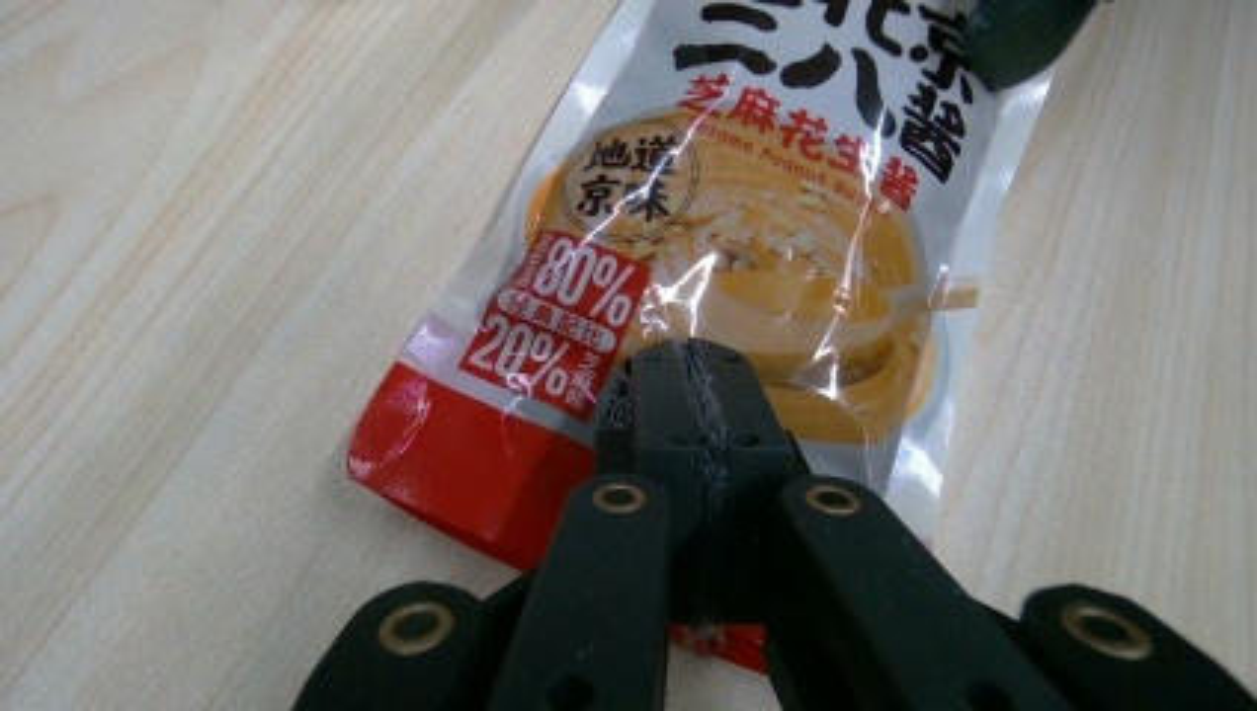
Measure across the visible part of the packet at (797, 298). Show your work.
Physical size ≈ 9.5 cm
Opposite edges: (496, 222), (964, 341)
Size in pixels = √((964 - 496)² + (341 - 222)²) = 483 px
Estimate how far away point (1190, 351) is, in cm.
13.3
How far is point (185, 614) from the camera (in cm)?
9.5
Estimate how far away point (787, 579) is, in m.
0.07
